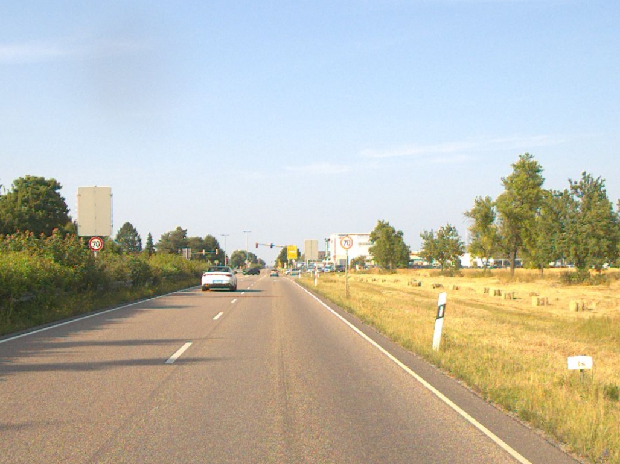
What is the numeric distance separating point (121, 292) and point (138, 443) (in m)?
31.1

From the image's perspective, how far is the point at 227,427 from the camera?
897 cm

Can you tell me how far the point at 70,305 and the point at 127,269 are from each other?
41.6 feet

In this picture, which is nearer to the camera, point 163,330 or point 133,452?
point 133,452

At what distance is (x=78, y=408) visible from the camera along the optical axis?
33.2 feet

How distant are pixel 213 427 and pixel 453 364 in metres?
6.60

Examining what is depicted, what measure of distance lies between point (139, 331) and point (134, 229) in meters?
20.5

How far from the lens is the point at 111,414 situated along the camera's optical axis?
9758mm

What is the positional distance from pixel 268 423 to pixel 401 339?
10900 mm

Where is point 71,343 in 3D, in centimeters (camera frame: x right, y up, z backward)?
(-450, -201, -1825)

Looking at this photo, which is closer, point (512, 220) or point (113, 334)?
point (113, 334)

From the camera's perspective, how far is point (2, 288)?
877 inches

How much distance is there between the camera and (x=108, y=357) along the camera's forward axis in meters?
15.7

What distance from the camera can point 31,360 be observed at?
15.2 metres

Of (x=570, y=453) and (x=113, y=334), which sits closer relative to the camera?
(x=570, y=453)

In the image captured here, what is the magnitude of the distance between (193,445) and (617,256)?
62398 millimetres

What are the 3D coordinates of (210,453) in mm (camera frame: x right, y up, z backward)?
(-801, -1709, -7817)

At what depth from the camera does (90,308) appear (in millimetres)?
29420

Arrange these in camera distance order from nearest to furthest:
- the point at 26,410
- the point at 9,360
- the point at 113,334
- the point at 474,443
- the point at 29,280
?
the point at 474,443, the point at 26,410, the point at 9,360, the point at 113,334, the point at 29,280

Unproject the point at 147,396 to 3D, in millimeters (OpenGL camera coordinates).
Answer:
(-1883, -1815, -11196)

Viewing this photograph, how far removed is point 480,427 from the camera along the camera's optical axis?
9322 millimetres

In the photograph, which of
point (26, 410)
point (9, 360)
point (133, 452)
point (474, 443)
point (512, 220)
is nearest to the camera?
point (133, 452)

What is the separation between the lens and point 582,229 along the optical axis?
66.2 metres
